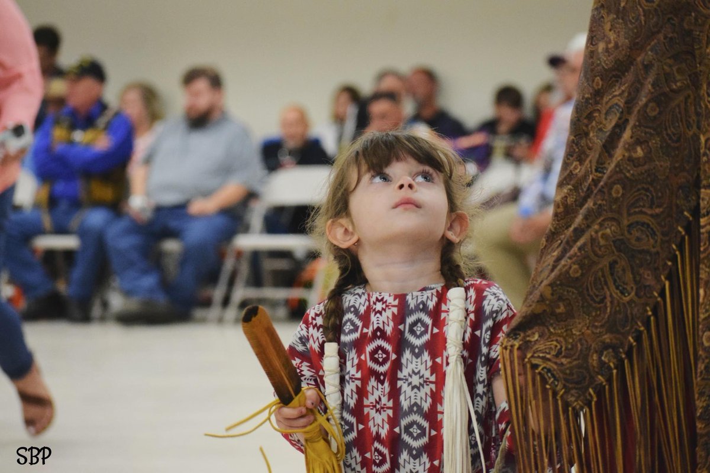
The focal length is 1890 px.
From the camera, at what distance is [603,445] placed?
233cm

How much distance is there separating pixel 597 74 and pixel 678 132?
6.9 inches

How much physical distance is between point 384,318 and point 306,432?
0.76 feet

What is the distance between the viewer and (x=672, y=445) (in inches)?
89.9

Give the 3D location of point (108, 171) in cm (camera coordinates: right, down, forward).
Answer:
(-141, -37, 1081)

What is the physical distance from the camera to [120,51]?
618 inches

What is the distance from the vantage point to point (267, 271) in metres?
11.2

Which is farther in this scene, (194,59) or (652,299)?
(194,59)

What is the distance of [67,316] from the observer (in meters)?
11.2

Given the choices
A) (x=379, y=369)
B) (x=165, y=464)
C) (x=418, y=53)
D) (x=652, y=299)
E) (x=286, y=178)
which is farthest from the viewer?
(x=418, y=53)

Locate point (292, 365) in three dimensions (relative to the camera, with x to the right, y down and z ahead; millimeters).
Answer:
(-83, 171, 2515)

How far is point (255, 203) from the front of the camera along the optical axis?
10828 mm

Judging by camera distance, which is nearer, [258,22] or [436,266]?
[436,266]

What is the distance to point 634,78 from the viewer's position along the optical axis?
7.78 ft

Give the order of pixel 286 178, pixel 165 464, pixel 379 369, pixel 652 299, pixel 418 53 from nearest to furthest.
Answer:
pixel 652 299 < pixel 379 369 < pixel 165 464 < pixel 286 178 < pixel 418 53

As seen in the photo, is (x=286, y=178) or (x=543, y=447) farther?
(x=286, y=178)

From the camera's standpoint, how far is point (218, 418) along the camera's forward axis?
5.13 meters

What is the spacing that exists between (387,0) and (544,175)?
802 cm

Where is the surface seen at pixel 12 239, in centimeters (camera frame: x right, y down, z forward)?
(-193, 2, 1065)

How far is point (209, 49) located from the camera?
1530 cm

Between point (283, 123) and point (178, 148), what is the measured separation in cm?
156

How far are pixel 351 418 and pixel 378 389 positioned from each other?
0.06 metres

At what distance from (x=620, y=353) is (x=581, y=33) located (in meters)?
11.5
